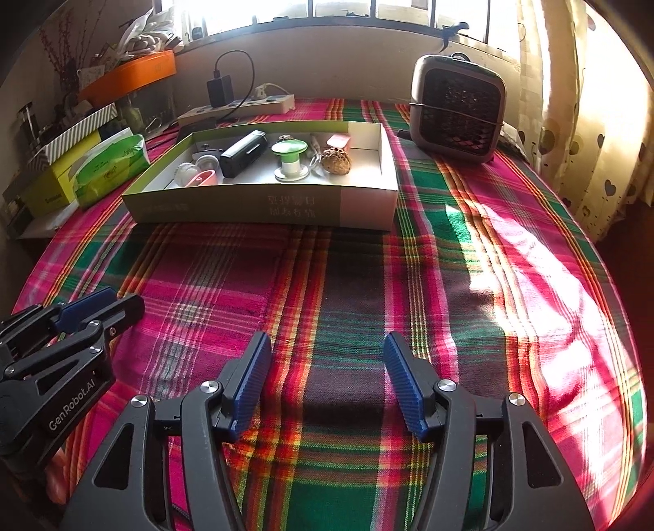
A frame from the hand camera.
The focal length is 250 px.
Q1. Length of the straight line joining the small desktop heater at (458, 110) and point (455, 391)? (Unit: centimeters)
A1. 29.6

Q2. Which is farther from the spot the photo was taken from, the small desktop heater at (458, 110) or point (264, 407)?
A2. small desktop heater at (458, 110)

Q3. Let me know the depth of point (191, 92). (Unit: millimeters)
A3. 472

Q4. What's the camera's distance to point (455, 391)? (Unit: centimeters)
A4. 7.0

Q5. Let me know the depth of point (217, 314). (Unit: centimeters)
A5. 13.9

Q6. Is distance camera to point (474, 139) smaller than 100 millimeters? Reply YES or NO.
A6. NO

